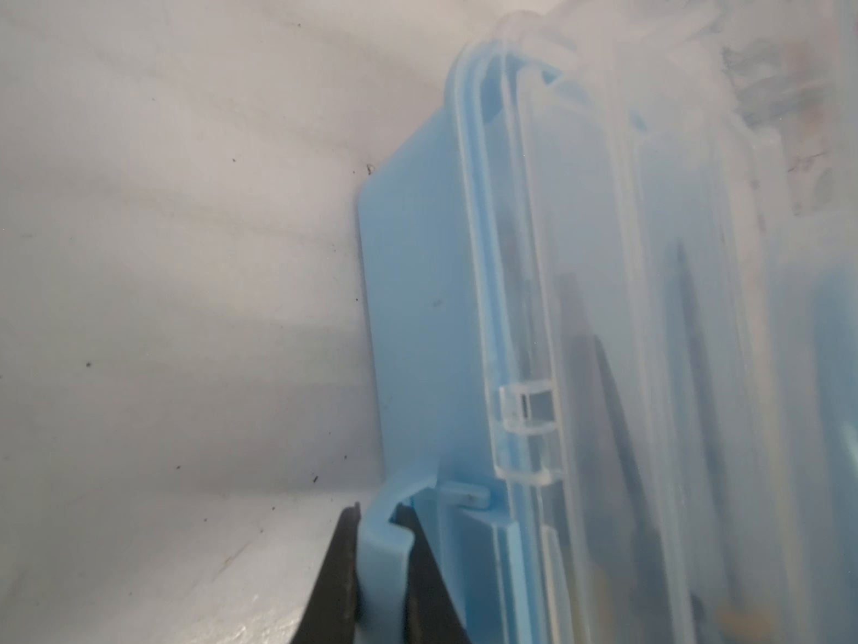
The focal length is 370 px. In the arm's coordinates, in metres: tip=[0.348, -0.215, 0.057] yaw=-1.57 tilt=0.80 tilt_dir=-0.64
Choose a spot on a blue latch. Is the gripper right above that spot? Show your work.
Blue latch: at (385, 558)
Spot straight below the gripper: (306, 487)
Gap right in the image ~ -0.011 m (measured in the arm's xy plane; from this camera angle, the point appears right of the landing spot)
Gap up in the image ~ 0.004 m
Image right, in the arm's axes = (cos(yaw), sin(yaw)) = (cos(-1.57), sin(-1.57)) = (0.001, -1.000)
Image up, in the arm's axes = (-sin(yaw), cos(yaw)) = (1.000, 0.001)
Move = gap right * image right + gap up * image up = -0.011 * (0.001, -1.000) + 0.004 * (1.000, 0.001) = (0.004, 0.011) m
Target = tip + move = (0.348, -0.215) + (0.004, 0.011) = (0.352, -0.204) m
Distance to move = sqrt(0.004**2 + 0.011**2) = 0.012 m
Lined up (within 0.02 m)? 0.012 < 0.02, so yes
